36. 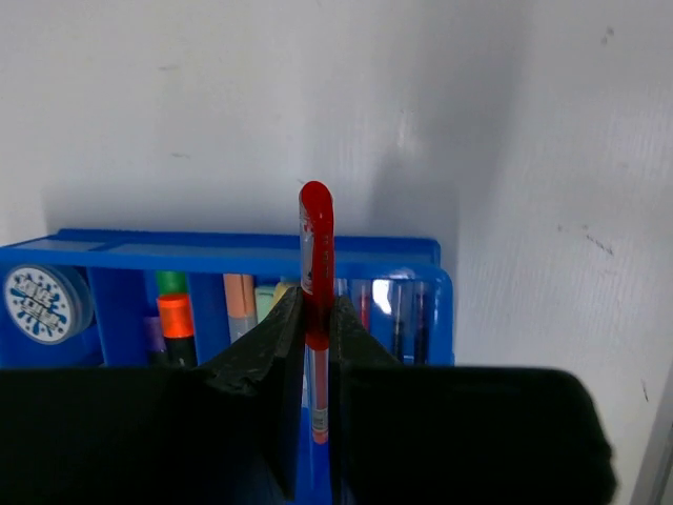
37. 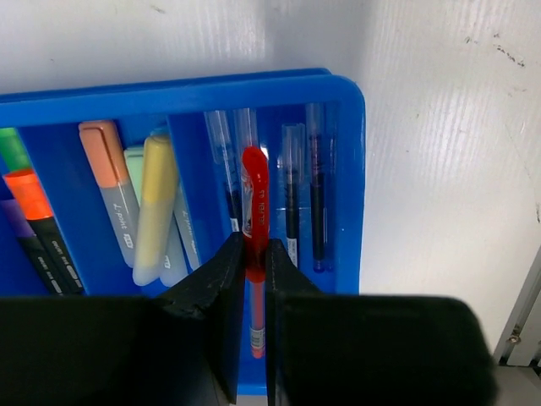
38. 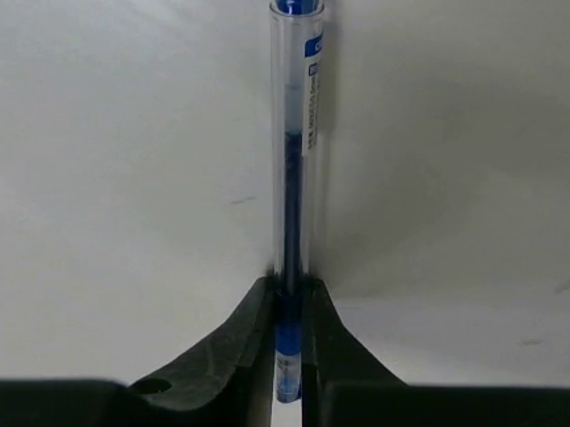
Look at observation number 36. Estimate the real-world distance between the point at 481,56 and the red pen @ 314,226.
As the crow flies, the point at 481,56 to the red pen @ 314,226 is 210 millimetres.
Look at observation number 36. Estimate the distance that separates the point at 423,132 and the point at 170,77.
The point at 423,132 and the point at 170,77 are 193 millimetres apart.
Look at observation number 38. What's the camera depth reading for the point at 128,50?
The point at 128,50 sits 103 millimetres from the camera.
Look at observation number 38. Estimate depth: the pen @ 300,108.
Looking through the camera, the pen @ 300,108 is about 102 millimetres away.
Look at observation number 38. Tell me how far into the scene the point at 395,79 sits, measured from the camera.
From where the picture was taken, the point at 395,79 is about 96 millimetres away.
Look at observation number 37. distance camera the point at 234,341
Judging by eye, the point at 234,341 is 105 millimetres from the camera.
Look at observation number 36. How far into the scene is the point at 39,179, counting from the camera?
The camera's distance to the point at 39,179 comes out to 362 millimetres.
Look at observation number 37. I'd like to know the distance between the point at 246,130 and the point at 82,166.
The actual distance between the point at 246,130 and the point at 82,166 is close to 111 millimetres.
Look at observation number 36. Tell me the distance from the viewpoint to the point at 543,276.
The point at 543,276 is at a depth of 289 millimetres.
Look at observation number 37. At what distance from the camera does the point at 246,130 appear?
The camera sees the point at 246,130 at a depth of 218 millimetres.
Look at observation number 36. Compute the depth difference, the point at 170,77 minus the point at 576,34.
The difference in camera distance, the point at 170,77 minus the point at 576,34, is 64 millimetres.
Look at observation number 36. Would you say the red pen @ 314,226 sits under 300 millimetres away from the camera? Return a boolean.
true
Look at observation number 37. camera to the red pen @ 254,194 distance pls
From the lens, the red pen @ 254,194 is about 121 millimetres away.
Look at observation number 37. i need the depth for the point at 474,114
The point at 474,114 lies at roughly 211 millimetres from the camera.
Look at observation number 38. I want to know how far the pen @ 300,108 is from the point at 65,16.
The distance separating the pen @ 300,108 and the point at 65,16 is roughly 48 millimetres.
